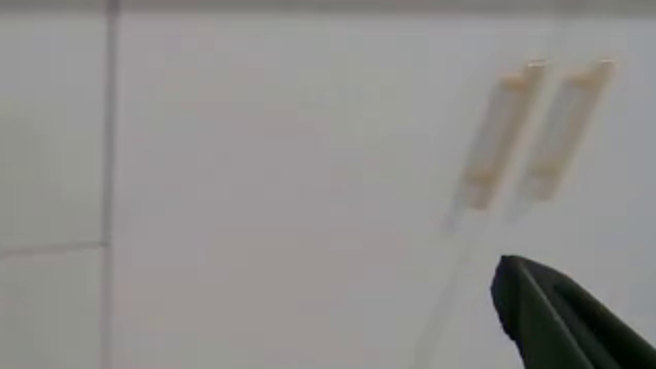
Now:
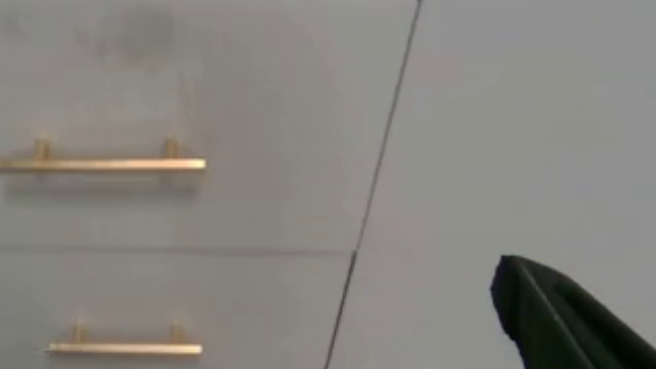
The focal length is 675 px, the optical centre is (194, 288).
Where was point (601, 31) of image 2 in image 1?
[237, 238]
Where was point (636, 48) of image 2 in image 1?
[262, 245]
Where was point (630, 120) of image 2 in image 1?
[273, 286]
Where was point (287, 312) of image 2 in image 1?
out of view
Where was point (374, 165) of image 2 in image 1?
[106, 341]
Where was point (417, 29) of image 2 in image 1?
[115, 252]
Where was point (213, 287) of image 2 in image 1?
out of view
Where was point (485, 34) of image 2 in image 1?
[163, 249]
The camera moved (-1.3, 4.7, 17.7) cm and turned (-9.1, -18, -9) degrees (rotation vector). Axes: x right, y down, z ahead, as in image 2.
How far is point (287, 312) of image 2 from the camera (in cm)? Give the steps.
Same point in image 1: out of view, so can't triangulate
Depth by eye ≈ 73.4 cm
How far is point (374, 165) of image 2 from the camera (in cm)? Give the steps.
Same point in image 1: (106, 341)
Lens distortion: small
With the camera's turn undone = (106, 341) rotated by (9.1, 18, 9) degrees = (321, 235)
Disparity in y = 235 - 165 = 70 px
Pixels from centre = 235 - 288 = -53 px
Depth = (focal length × move down - pixels from centre × move ahead) / disparity = (675 × 4.7 - (-53) × 17.7) / 70 = (3172.5 - (-938.1)) / 70 = 4110.6 / 70 = 58.7 cm
